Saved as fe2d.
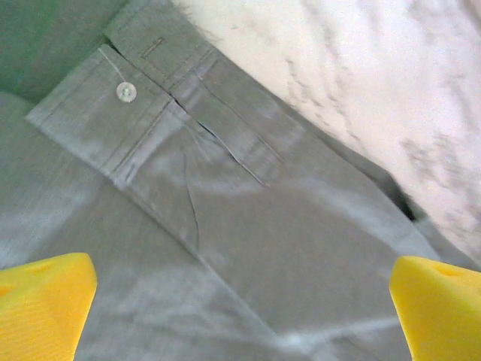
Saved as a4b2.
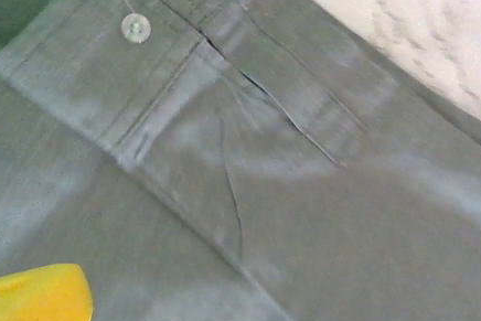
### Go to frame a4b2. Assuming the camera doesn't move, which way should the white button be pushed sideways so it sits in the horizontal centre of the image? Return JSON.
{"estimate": "right"}

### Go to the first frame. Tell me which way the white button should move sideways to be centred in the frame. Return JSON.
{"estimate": "right"}

